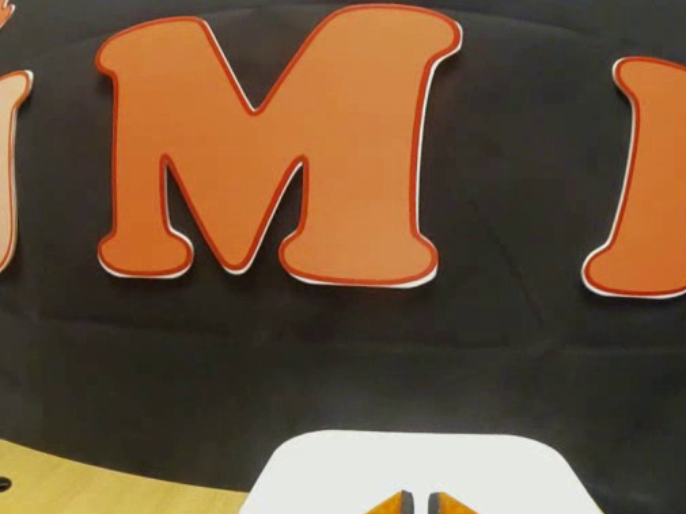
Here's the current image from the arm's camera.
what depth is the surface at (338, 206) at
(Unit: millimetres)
Approx. 396 millimetres
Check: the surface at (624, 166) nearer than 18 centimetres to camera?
No
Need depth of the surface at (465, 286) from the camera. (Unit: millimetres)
Approx. 413 millimetres
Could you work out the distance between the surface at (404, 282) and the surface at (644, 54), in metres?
Approx. 0.369 metres
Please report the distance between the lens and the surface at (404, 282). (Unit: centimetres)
Approx. 41.4 centimetres
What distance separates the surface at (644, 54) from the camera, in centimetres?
Approx. 32.0 centimetres
